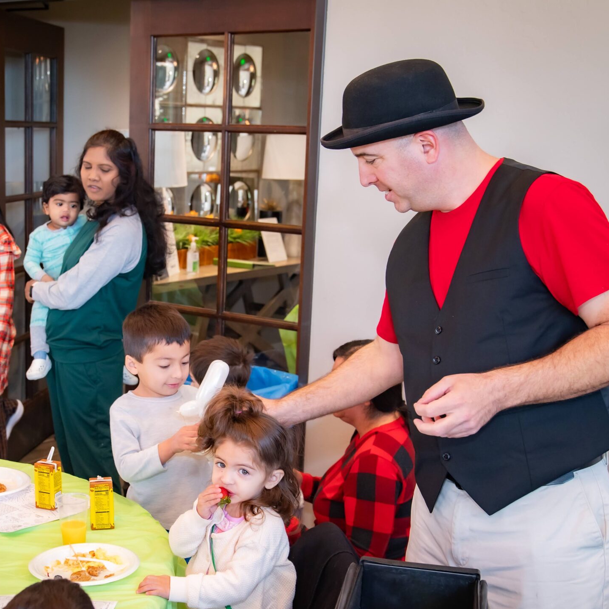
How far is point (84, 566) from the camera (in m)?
1.876
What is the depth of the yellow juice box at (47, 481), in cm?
215.8
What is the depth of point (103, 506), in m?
2.062
